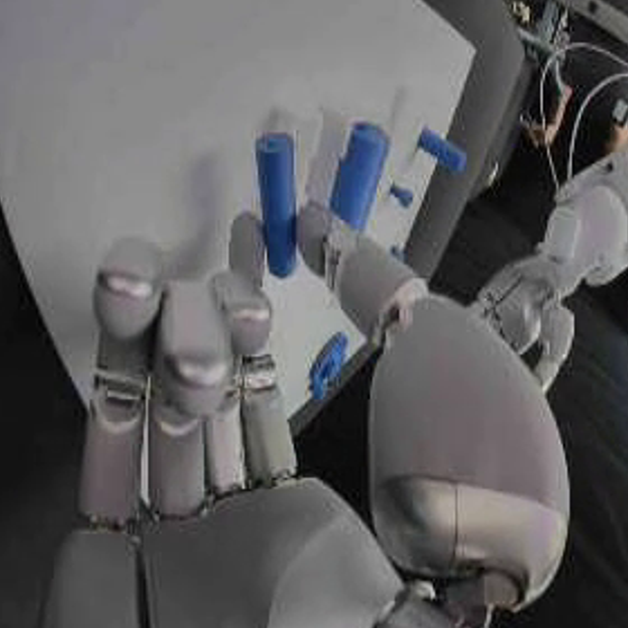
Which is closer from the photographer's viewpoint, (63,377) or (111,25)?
(111,25)

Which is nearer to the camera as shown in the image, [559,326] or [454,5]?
[454,5]

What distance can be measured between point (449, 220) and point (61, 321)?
653mm

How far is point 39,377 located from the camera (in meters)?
0.099

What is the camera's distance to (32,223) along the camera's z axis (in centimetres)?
7.0

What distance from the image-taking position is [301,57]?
0.119m

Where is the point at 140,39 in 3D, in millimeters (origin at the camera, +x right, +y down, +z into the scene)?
(-53, -69, 69)

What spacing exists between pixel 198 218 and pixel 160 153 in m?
0.033

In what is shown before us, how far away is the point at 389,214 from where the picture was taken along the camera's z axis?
0.285m

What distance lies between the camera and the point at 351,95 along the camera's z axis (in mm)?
157

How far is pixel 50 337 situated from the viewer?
0.097 meters

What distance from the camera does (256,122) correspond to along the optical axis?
4.82 inches

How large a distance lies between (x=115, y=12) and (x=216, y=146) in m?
0.060

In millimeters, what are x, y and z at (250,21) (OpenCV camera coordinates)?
(-23, -89, 92)

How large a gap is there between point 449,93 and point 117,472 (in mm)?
349

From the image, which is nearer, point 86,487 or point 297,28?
point 86,487

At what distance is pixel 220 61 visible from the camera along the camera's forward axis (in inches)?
3.70
